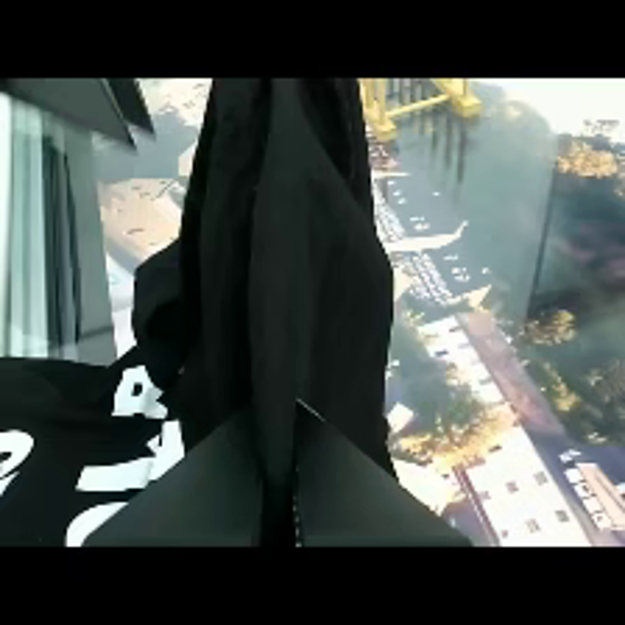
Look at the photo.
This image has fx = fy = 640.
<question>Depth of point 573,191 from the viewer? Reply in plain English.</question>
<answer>Close to 63.1 cm.</answer>
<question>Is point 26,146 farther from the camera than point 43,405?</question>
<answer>Yes</answer>
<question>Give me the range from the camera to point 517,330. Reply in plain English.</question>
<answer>It's 52.6 cm away.</answer>
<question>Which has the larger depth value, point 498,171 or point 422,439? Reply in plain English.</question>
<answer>I'd go with point 498,171.</answer>
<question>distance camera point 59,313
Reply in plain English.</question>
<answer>About 64.4 cm.</answer>
